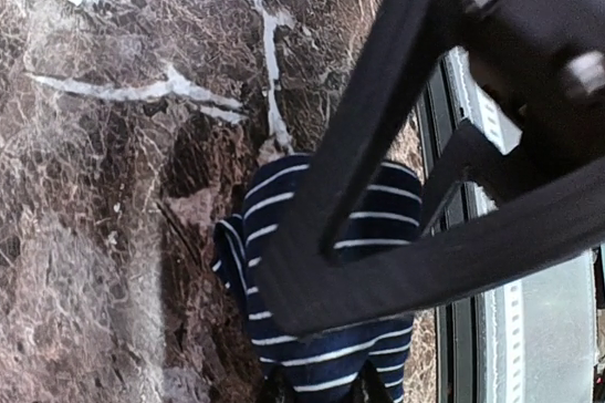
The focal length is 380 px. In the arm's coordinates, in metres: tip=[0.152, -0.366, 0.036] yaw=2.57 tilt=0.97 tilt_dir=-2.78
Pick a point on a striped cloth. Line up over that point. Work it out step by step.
Striped cloth: pixel (322, 365)
Spot straight below the gripper: (269, 364)
Offset right in the image ≈ -0.014 m (measured parallel to the ground, though from here the point appears right of the landing spot)
Offset up in the image ≈ 0.007 m
Image right, in the arm's axes = (cos(yaw), sin(yaw)) = (cos(2.57), sin(2.57)) = (-0.841, 0.541)
Image up, in the arm's axes = (-sin(yaw), cos(yaw)) = (-0.541, -0.841)
Move = offset right × image right + offset up × image up = -0.014 × (-0.841, 0.541) + 0.007 × (-0.541, -0.841) = (0.008, -0.013) m
Goal = tip + move = (0.152, -0.366) + (0.008, -0.013) = (0.160, -0.379) m
Distance to move = √(0.008² + (-0.013)²) = 0.015 m
Lined up to begin with (within 0.02 m)? 0.015 < 0.02, so yes
